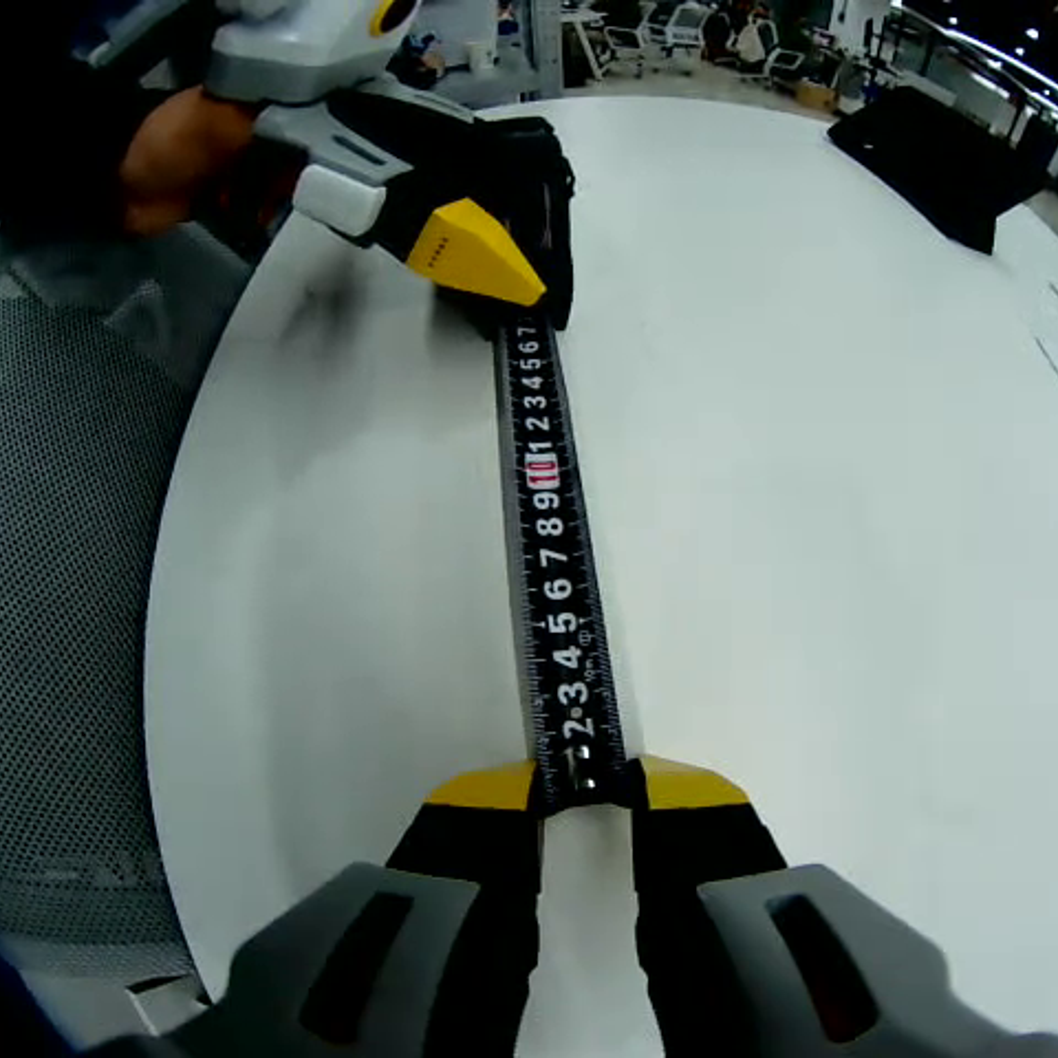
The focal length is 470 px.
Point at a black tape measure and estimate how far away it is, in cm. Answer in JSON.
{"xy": [563, 644], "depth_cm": 12.5}
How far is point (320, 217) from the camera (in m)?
0.115
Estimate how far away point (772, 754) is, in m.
0.122
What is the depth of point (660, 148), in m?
0.276
